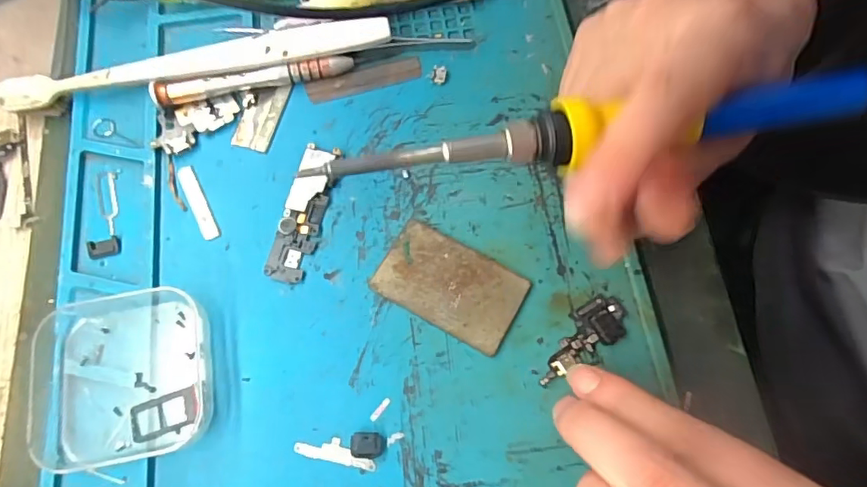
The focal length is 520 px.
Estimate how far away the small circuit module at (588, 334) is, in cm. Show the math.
Edges: (539, 382), (624, 325)
True size across the line of sight ≈ 4.2 cm
Size in pixels = √((624 − 539)² + (382 − 325)²) = 102 px
Depth = focal length × true size / size in pixels = 520 × 4.2 / 102 = 21.4 cm
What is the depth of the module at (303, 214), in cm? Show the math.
Edges: (323, 149), (282, 282)
True size across the line of sight ≈ 6.2 cm
Size in pixels = √((323 − 282)² + (282 − 149)²) = 139 px
Depth = focal length × true size / size in pixels = 520 × 6.2 / 139 = 23.2 cm
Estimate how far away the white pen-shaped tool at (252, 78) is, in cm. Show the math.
Edges: (149, 94), (354, 65)
True size across the line of sight ≈ 10.0 cm
Size in pixels = √((354 − 149)² + (94 − 65)²) = 207 px
Depth = focal length × true size / size in pixels = 520 × 10.0 / 207 = 25.1 cm
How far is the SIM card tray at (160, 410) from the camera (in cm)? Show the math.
Edges: (131, 429), (198, 405)
True size across the line of sight ≈ 2.8 cm
Size in pixels = √((198 − 131)² + (429 − 405)²) = 71 px
Depth = focal length × true size / size in pixels = 520 × 2.8 / 71 = 20.5 cm
